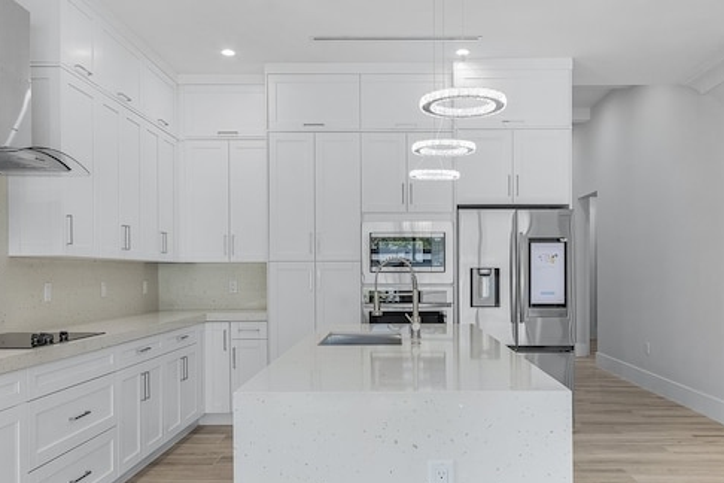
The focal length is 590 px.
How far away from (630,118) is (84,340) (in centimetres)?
588

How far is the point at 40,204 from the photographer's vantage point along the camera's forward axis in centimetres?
337

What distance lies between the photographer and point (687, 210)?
17.6ft

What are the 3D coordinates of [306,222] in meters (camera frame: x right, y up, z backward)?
(-0.46, 0.15, -4.93)

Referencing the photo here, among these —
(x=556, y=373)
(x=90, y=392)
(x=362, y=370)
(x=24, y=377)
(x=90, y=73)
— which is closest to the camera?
(x=362, y=370)

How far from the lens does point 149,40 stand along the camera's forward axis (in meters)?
4.53

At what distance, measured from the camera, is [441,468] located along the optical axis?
5.90 ft

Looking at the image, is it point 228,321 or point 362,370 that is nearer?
point 362,370

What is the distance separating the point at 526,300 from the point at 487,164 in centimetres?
115

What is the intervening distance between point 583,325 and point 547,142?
4.75 meters

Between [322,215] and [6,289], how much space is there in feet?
7.63

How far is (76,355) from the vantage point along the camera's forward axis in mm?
2954

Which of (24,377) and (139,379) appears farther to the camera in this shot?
(139,379)

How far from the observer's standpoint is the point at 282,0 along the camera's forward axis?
3811 mm

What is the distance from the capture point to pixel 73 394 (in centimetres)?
293

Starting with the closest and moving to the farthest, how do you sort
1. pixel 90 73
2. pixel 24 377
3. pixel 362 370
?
pixel 362 370 < pixel 24 377 < pixel 90 73

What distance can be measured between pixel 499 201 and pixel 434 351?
260cm

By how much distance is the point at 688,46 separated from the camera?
14.8ft

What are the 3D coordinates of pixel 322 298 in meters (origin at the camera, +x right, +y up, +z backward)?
(-0.32, -0.48, -4.87)

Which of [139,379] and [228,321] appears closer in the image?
[139,379]

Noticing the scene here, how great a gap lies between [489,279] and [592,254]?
543 cm

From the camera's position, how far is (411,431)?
5.94 ft

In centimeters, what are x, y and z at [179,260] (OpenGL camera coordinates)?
(-161, -17, -527)
